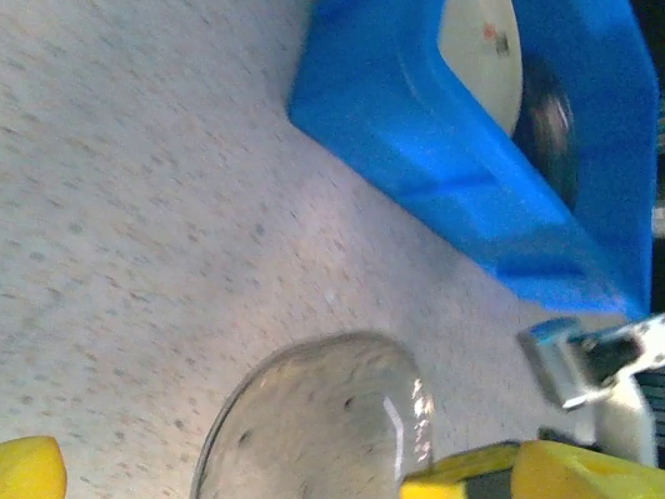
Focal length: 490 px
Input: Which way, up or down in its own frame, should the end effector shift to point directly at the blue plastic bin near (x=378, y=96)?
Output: Up.
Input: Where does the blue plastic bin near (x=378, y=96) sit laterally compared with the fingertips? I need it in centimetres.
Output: 4.0 centimetres right.
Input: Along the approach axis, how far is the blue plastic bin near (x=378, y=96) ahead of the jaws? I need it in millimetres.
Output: Roughly 169 millimetres.
